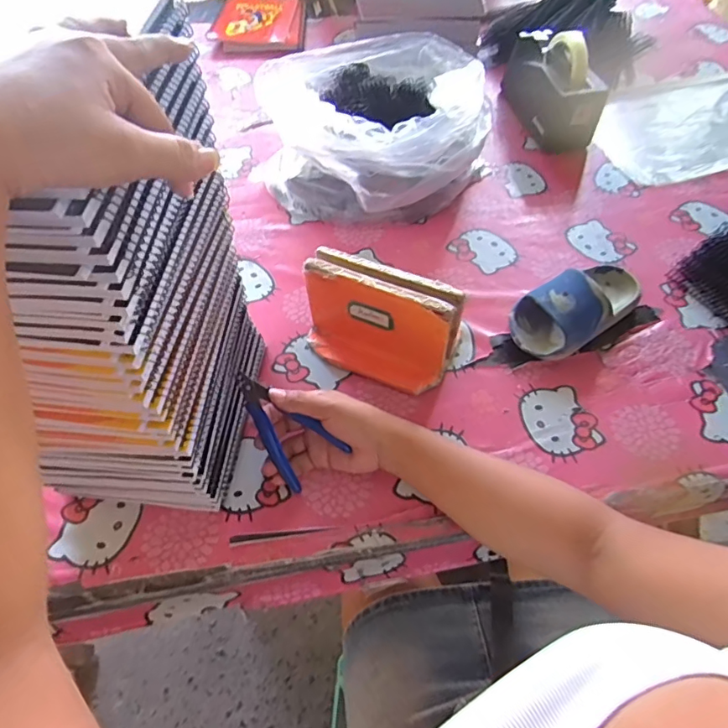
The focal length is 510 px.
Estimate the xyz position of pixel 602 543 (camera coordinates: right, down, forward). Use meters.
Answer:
(0.182, 0.137, 0.388)

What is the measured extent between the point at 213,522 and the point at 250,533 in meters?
0.037

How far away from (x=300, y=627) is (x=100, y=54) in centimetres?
122.7

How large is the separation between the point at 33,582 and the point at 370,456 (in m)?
0.289

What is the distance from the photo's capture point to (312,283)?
516mm

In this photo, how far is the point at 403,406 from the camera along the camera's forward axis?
0.541m

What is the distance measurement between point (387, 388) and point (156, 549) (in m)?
0.271

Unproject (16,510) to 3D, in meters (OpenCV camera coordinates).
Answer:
(-0.143, 0.060, 0.208)

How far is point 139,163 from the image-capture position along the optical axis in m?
0.224

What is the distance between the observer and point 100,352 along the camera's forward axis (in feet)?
0.990

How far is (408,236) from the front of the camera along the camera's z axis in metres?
0.690

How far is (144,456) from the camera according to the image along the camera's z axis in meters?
0.388

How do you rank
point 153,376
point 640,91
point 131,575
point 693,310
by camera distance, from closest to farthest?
point 153,376, point 131,575, point 693,310, point 640,91

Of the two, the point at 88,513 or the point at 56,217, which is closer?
the point at 56,217

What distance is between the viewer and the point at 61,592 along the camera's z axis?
43.3cm

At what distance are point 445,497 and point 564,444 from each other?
148mm

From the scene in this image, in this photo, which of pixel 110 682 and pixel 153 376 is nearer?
pixel 153 376

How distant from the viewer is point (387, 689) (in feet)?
1.731

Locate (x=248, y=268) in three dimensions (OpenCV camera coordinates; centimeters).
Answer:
(-14.9, -12.3, 65.7)

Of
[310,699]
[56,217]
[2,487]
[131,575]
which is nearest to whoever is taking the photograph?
[2,487]

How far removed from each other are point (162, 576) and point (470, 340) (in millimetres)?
393

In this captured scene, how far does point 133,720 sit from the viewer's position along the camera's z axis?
42.99 inches

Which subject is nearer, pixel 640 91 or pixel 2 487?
pixel 2 487
